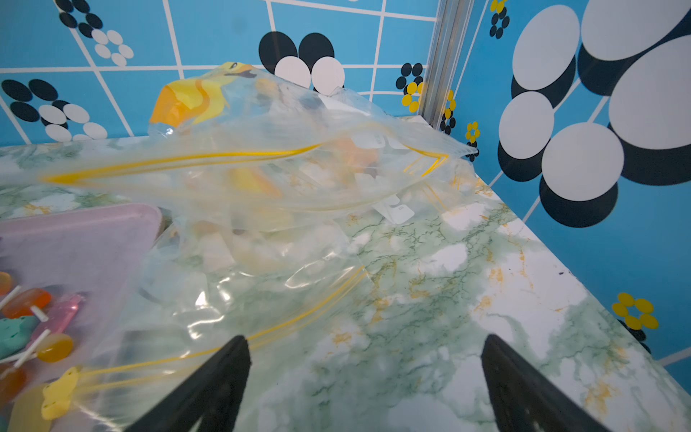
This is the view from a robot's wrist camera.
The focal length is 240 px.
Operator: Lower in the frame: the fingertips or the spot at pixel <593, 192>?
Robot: the fingertips
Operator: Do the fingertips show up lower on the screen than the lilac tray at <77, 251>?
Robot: yes
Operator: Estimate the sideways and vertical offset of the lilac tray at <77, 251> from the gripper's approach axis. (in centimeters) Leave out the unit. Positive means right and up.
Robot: [-23.7, -3.0]
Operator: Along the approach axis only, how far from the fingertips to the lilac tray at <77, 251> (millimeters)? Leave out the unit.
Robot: 103
